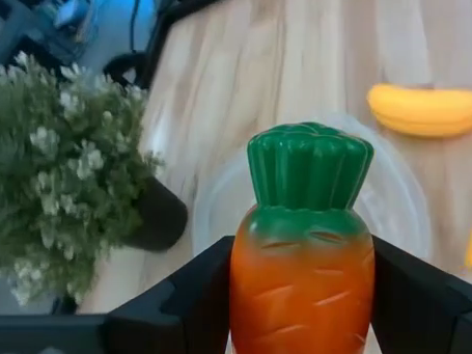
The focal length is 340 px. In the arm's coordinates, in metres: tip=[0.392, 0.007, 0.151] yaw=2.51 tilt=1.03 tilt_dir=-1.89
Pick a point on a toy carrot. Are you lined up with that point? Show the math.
Toy carrot: at (303, 270)
Spot straight below the gripper: (294, 249)
Gap right in the picture ≈ 0.012 m
Gap up in the picture ≈ -0.018 m
Picture right, in the arm's axes = (cos(yaw), sin(yaw)) = (cos(2.51), sin(2.51)) = (-0.807, 0.590)
Picture up, in the arm's axes = (-sin(yaw), cos(yaw)) = (-0.590, -0.807)
Move = gap right × picture right + gap up × picture up = 0.012 × (-0.807, 0.590) + (-0.018) × (-0.590, -0.807) = (0.001, 0.022) m
Goal = tip + move = (0.392, 0.007) + (0.001, 0.022) = (0.393, 0.029) m
Distance to move = √(0.001² + 0.022²) = 0.022 m
Lined up (within 0.02 m)? 0.022 ≥ 0.02, so no
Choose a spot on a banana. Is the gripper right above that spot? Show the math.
Banana: at (429, 113)
Spot straight below the gripper: (294, 249)
Gap right in the picture ≈ 0.068 m
Gap up in the picture ≈ 0.150 m
Picture right, in the arm's axes = (cos(yaw), sin(yaw)) = (cos(2.51), sin(2.51)) = (-0.807, 0.590)
Picture up, in the arm's axes = (-sin(yaw), cos(yaw)) = (-0.590, -0.807)
Move = gap right × picture right + gap up × picture up = 0.068 × (-0.807, 0.590) + 0.150 × (-0.590, -0.807) = (-0.143, -0.081) m
Goal = tip + move = (0.392, 0.007) + (-0.143, -0.081) = (0.249, -0.074) m
Distance to move = √((-0.143)² + (-0.081)²) = 0.164 m
Lined up (within 0.02 m)? 0.164 ≥ 0.02, so no
